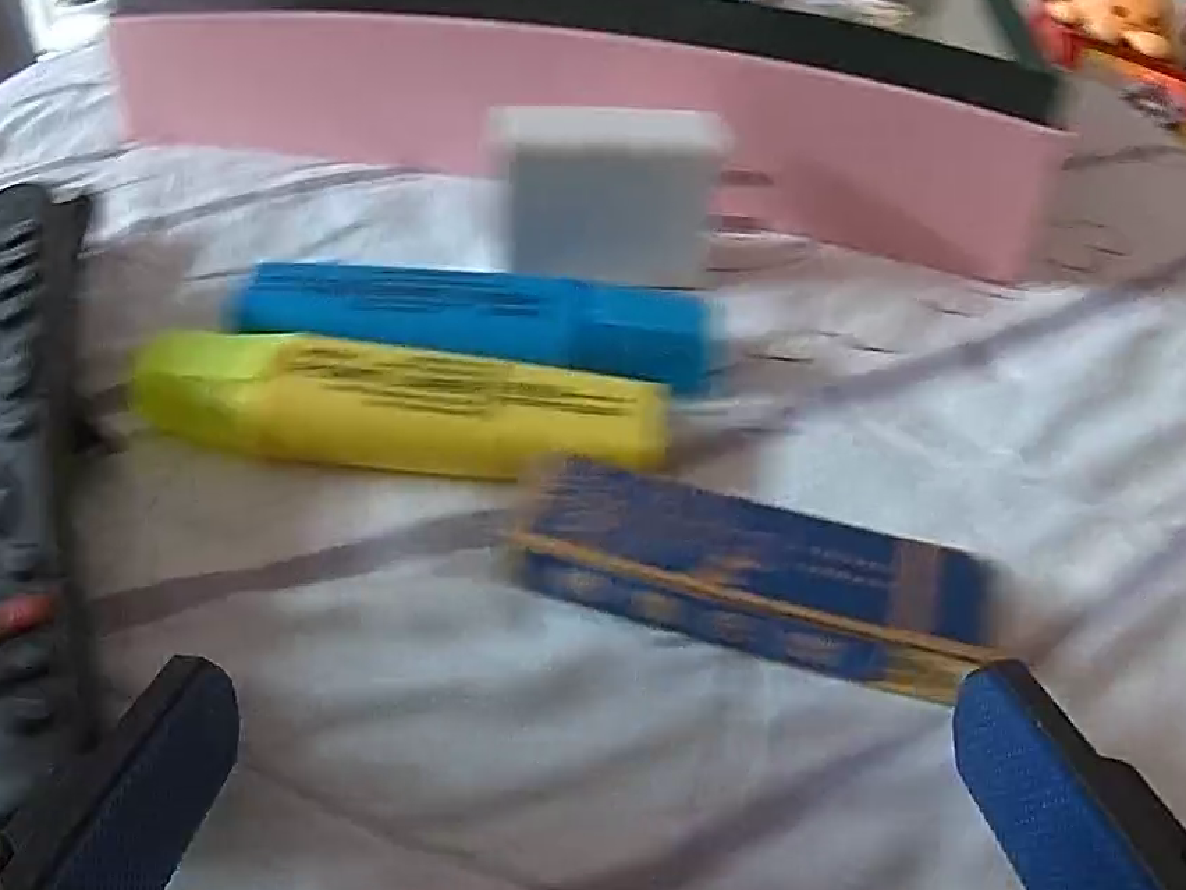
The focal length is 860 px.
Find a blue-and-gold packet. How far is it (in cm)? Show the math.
Position in the image: (744, 587)
Opposite edges: (744, 653), (780, 507)
Size in pixels = √((780 - 744)² + (653 - 507)²) = 150 px
Physical size ≈ 2.3 cm
Depth = focal length × physical size / size in pixels = 860 × 2.3 / 150 = 13.2 cm
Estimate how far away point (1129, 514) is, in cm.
14.7
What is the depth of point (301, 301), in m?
0.170
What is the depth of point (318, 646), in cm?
12.5
